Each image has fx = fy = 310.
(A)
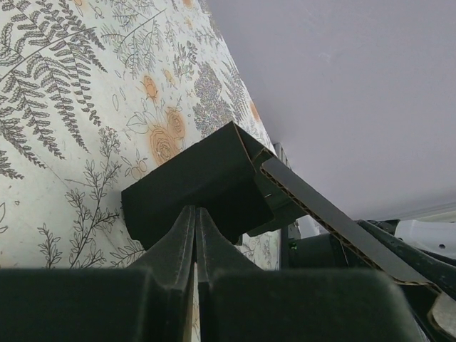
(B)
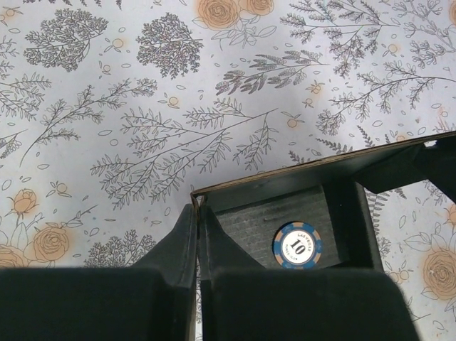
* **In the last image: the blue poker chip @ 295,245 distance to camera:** 25 cm.
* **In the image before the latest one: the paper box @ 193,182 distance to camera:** 15 cm.
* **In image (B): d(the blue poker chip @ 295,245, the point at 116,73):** 21 cm.
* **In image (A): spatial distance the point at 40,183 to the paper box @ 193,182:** 7 cm.
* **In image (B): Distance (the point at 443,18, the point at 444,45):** 3 cm.
